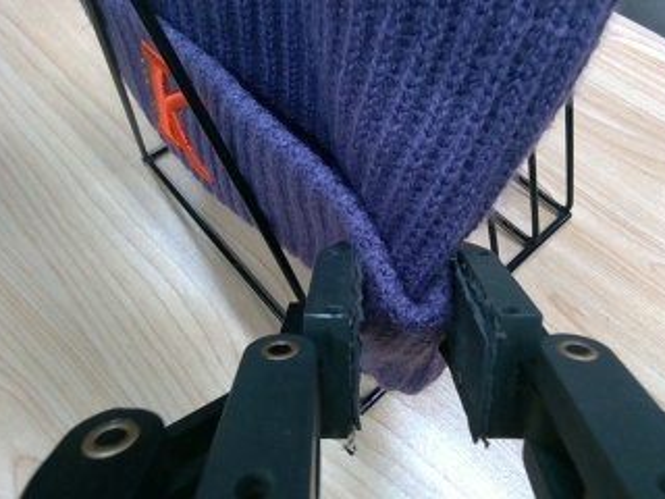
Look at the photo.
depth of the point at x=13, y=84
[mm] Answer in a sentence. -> The camera is 311 millimeters from the point at x=13, y=84.
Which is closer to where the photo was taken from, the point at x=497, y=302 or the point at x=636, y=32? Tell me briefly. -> Going with the point at x=497, y=302.
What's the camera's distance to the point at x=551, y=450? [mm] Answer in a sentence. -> The point at x=551, y=450 sits about 62 millimeters away.
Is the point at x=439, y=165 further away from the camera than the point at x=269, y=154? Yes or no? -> No
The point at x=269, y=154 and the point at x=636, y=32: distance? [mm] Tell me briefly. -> Just about 361 millimeters.
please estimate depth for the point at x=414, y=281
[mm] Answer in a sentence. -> The point at x=414, y=281 sits about 82 millimeters away.
